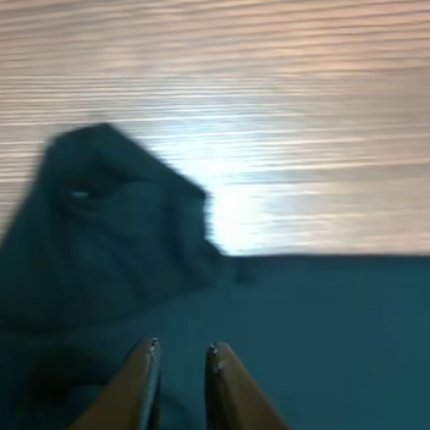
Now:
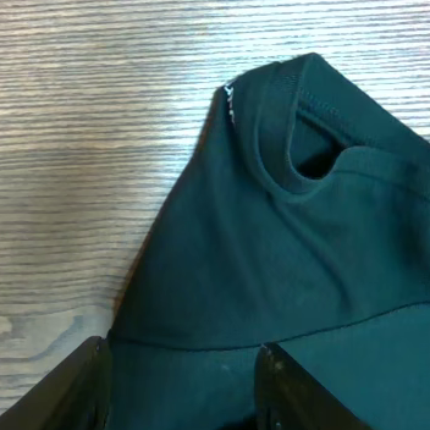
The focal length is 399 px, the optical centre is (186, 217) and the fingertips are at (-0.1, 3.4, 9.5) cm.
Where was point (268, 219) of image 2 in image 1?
[78, 233]
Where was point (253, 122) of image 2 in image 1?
[65, 166]
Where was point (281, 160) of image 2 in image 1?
[81, 190]
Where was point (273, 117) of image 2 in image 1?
[77, 162]
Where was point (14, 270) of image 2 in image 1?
out of view
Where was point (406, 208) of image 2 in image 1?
[170, 223]
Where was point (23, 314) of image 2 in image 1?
out of view
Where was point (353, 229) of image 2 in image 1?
[139, 239]
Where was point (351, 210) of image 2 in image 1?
[135, 227]
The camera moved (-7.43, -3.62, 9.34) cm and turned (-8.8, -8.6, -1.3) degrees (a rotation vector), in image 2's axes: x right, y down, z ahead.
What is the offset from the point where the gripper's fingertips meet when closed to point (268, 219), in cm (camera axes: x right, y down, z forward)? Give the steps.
Match in image 1: (78, 233)
Lens distortion: small
Without the rotation = (78, 233) rotated by (8.8, 8.6, 1.3) degrees = (140, 170)
Disparity in x = 140 - 268 = -128 px
Pixels from centre = 140 - 186 = -46 px
Depth = (focal length * move right - pixels from centre * move ahead) / disparity = (399 * (-7.43) - (-46) * 9.34) / (-128) = (-2964.57 - (-429.64)) / (-128) = -2534.93 / (-128) = 19.8 cm
Right of the camera = (x - centre x) * depth / focal length = (268 - 186) * 19.8 / 399 = 4.1 cm
Down from the camera = (y - centre y) * depth / focal length = (219 - 217) * 19.8 / 399 = 0.1 cm
From the fingertips = (right, down, depth) - fingertips = (4.1, 0.1, 19.8) - (-0.1, 3.4, 9.5) = (4.2, -3.3, 10.3) cm
Between the fingers? no
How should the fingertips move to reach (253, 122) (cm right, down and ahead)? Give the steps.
Match in image 1: (65, 166)
Lens distortion: small
Without the rotation = (65, 166) rotated by (8.8, 8.6, 1.3) degrees = (127, 103)
Disparity in x = 127 - 253 = -126 px
Pixels from centre = 127 - 186 = -59 px
Depth = (focal length * move right - pixels from centre * move ahead) / disparity = (399 * (-7.43) - (-59) * 9.34) / (-126) = (-2964.57 - (-551.06)) / (-126) = -2413.51 / (-126) = 19.2 cm
Right of the camera = (x - centre x) * depth / focal length = (253 - 186) * 19.2 / 399 = 3.2 cm
Down from the camera = (y - centre y) * depth / focal length = (122 - 217) * 19.2 / 399 = -4.6 cm
From the fingertips = (right, down, depth) - fingertips = (3.2, -4.6, 19.2) - (-0.1, 3.4, 9.5) = (3.3, -8.0, 9.7) cm
Between the fingers? no
